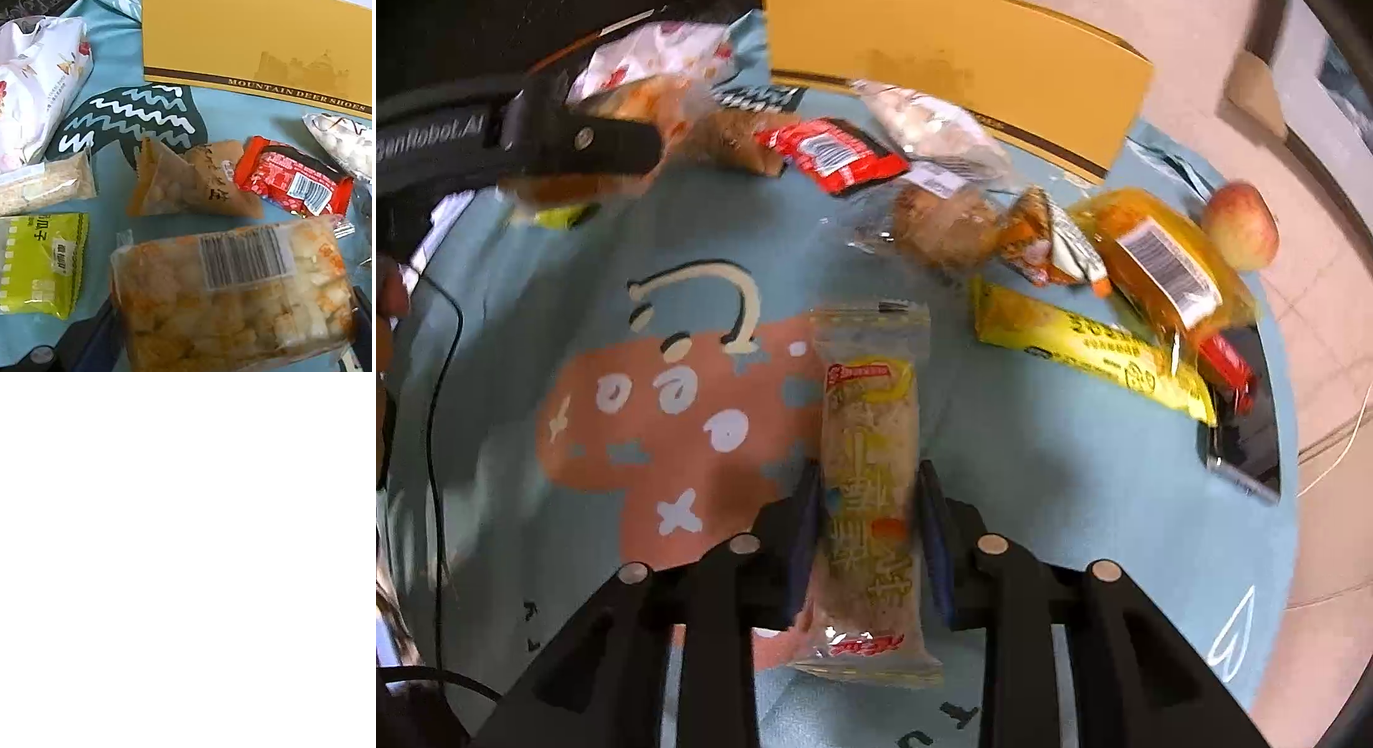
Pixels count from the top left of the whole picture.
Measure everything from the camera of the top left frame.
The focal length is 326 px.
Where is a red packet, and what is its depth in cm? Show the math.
Pixel: (292, 183)
Opposite edges: (241, 157), (348, 205)
Size in pixels = sqrt((348 - 241)^2 + (205 - 157)^2) = 117 px
True size ≈ 8.7 cm
Depth = focal length * true size / size in pixels = 326 * 8.7 / 117 = 24.2 cm
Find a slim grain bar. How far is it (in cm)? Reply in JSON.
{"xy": [36, 186], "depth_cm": 20.5}
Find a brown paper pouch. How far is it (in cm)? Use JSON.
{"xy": [192, 186], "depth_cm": 20.4}
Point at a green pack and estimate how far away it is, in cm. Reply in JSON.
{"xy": [17, 265], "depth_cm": 16.7}
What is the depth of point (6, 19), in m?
0.264
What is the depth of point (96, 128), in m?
0.263
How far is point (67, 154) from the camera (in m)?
0.250
